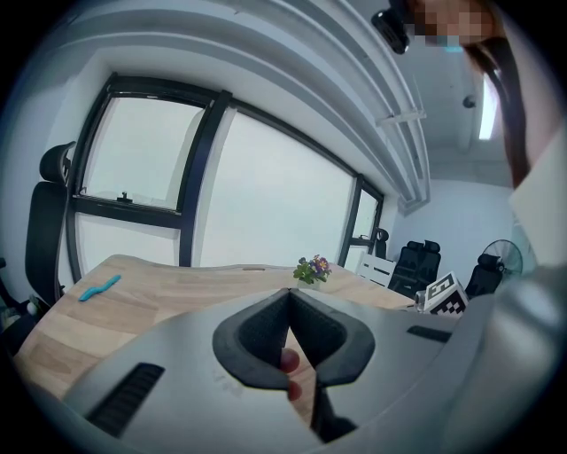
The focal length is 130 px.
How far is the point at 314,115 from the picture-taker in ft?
2.523

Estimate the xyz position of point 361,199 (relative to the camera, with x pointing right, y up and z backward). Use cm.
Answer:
(105.5, 36.0, -172.8)

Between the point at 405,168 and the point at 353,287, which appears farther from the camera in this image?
the point at 405,168

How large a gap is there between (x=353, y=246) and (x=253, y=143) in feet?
5.777

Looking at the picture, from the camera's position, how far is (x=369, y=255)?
3.942 feet

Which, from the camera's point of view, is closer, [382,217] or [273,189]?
[273,189]

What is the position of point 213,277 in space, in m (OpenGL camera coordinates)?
(-0.292, -0.213, -0.480)

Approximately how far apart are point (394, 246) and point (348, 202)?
192.3 cm

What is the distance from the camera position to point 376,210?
2049 mm

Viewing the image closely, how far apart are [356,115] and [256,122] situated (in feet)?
2.759

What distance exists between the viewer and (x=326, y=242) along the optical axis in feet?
4.936

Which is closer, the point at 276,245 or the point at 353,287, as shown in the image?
the point at 353,287

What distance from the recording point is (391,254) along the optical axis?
8.015ft

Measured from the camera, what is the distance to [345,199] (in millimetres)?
1559

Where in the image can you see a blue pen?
[98, 288]

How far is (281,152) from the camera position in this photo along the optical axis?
1.019 meters

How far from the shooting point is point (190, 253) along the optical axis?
0.706 m

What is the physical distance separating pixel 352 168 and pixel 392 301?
1.452 metres
